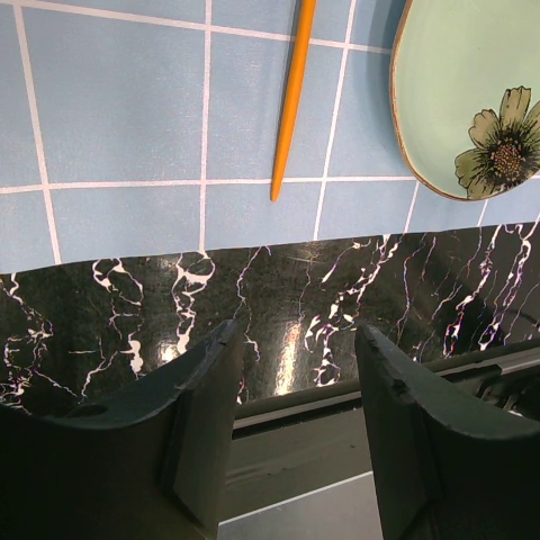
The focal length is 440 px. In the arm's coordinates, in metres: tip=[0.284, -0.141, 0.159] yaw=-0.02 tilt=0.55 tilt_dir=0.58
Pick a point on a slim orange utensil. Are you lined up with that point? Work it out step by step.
Slim orange utensil: at (297, 68)
Spot straight below the gripper: (190, 188)
Offset right in the image ≈ 0.066 m
Offset up in the image ≈ 0.063 m
Image right, in the arm's axes = (cos(yaw), sin(yaw)) = (cos(-0.02), sin(-0.02)) = (1.000, -0.020)
Image up, in the arm's axes = (-sin(yaw), cos(yaw)) = (0.020, 1.000)
Move = offset right × image right + offset up × image up = 0.066 × (1.000, -0.020) + 0.063 × (0.020, 1.000) = (0.067, 0.062) m
Goal = tip + move = (0.284, -0.141) + (0.067, 0.062) = (0.351, -0.079) m
Distance to move = √(0.067² + 0.062²) = 0.091 m
Lined up (within 0.02 m)? 0.091 ≥ 0.02, so no
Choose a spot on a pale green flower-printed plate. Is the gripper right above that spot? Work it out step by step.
Pale green flower-printed plate: at (497, 79)
Spot straight below the gripper: (190, 188)
Offset right in the image ≈ 0.221 m
Offset up in the image ≈ 0.049 m
Image right, in the arm's axes = (cos(yaw), sin(yaw)) = (cos(-0.02), sin(-0.02)) = (1.000, -0.020)
Image up, in the arm's axes = (-sin(yaw), cos(yaw)) = (0.020, 1.000)
Move = offset right × image right + offset up × image up = 0.221 × (1.000, -0.020) + 0.049 × (0.020, 1.000) = (0.222, 0.045) m
Goal = tip + move = (0.284, -0.141) + (0.222, 0.045) = (0.506, -0.096) m
Distance to move = √(0.222² + 0.045²) = 0.227 m
Lined up (within 0.02 m)? 0.227 ≥ 0.02, so no
